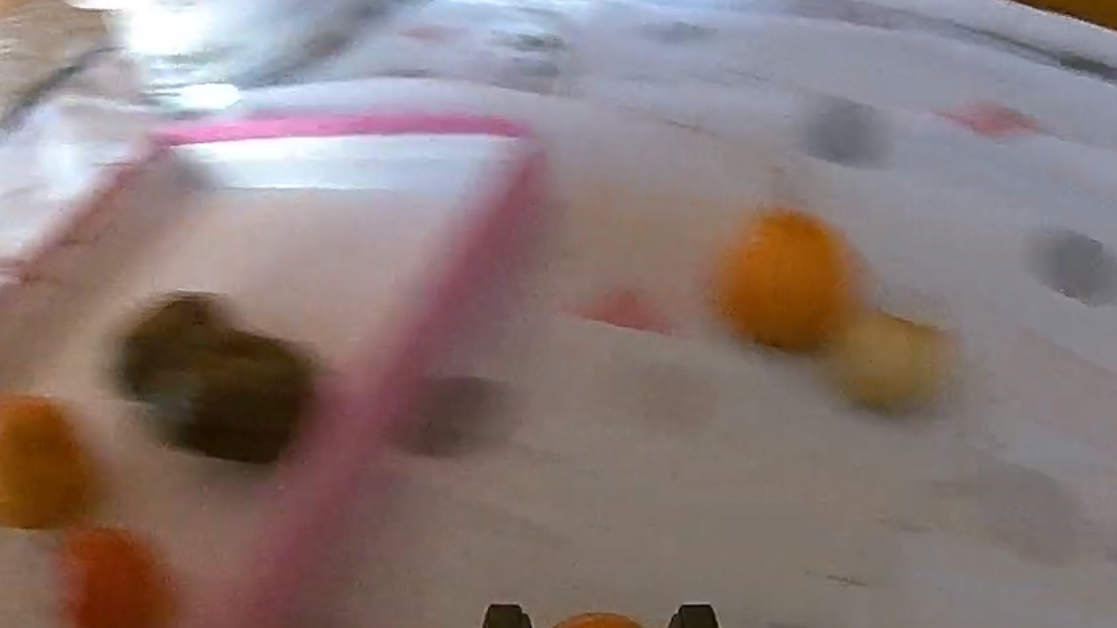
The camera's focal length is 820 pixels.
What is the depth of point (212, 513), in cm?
20.0
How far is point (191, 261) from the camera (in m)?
0.283
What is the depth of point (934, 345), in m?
0.206
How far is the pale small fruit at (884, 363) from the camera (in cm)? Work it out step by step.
True size ≈ 2.6 cm
Edges: (870, 411), (898, 317)
Size in pixels = √((898 - 870)² + (411 - 317)²) = 98 px
Distance = focal length × true size / size in pixels = 820 × 2.6 / 98 = 21.8 cm
